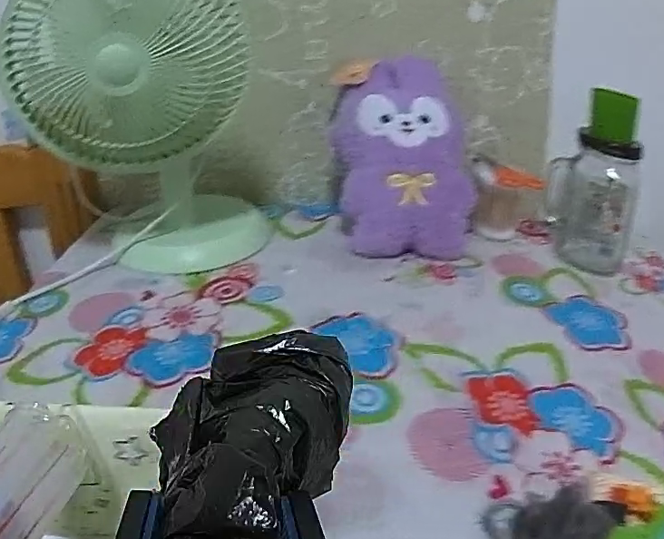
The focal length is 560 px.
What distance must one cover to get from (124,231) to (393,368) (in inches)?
13.19

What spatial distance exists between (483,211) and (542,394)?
26.7cm

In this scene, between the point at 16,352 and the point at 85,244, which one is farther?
the point at 85,244

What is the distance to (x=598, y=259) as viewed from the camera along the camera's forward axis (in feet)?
1.768

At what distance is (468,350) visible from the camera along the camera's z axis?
0.419m

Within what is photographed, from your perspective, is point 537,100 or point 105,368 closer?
point 105,368

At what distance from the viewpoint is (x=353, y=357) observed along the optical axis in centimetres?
40.7

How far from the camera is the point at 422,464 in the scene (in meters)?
0.316

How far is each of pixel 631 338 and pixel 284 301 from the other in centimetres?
31.3

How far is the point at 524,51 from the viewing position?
590mm

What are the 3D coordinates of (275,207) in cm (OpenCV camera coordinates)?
(-6.7, -7.5, 67.2)

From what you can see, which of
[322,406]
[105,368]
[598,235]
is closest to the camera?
[322,406]

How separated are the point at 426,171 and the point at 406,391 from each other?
9.56 inches

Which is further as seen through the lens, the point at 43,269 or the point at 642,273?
the point at 43,269

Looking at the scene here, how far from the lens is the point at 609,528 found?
0.224 m

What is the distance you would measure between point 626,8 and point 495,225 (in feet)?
1.072

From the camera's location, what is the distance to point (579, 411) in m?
0.360

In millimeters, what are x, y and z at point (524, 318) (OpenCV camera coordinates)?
(168, 37, 465)

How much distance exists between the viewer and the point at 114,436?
8.09 inches

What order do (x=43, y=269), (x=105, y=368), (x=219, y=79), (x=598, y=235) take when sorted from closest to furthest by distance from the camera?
(x=105, y=368), (x=219, y=79), (x=598, y=235), (x=43, y=269)

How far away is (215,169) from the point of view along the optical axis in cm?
66.9

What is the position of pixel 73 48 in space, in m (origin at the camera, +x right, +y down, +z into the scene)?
(-0.192, -0.184, 0.386)

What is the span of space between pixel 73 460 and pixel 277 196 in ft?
1.782
